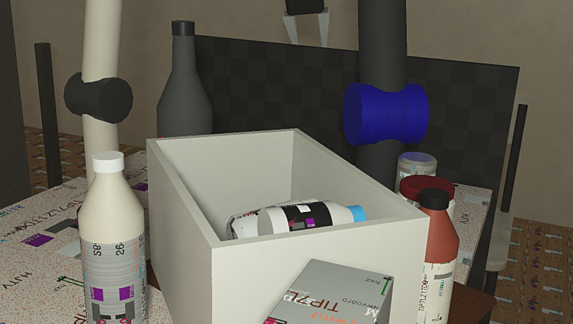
Under 28 cm from the camera, the bottle at (113, 246)?
Nope.
Under 40 cm from the camera, the surface at (363, 166)?
Nope.
Under 70 cm from the camera, the surface at (292, 38)?
Nope.
Under 90 cm from the camera, the surface at (432, 310)?
Yep.
